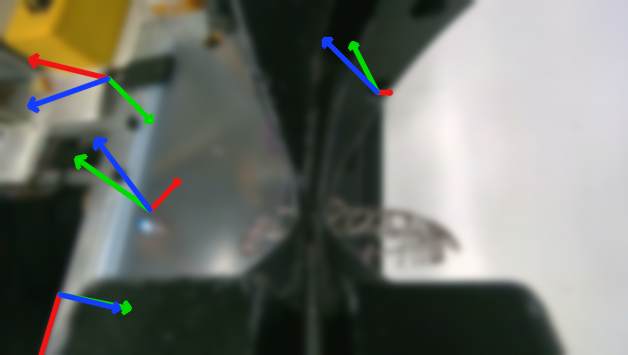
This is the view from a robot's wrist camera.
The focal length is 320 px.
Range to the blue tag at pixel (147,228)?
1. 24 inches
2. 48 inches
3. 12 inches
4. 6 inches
1
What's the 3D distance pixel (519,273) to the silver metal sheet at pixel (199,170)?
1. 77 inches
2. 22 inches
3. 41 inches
2
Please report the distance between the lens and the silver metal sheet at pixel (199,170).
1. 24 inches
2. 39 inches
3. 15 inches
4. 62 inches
1
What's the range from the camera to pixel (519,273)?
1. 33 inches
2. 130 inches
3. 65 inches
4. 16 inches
4
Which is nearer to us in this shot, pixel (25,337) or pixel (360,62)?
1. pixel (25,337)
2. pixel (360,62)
2
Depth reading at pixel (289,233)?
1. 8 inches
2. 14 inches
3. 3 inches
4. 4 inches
4
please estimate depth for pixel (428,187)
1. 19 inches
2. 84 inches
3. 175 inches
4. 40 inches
1
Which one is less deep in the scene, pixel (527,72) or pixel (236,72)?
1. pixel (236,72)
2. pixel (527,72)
2
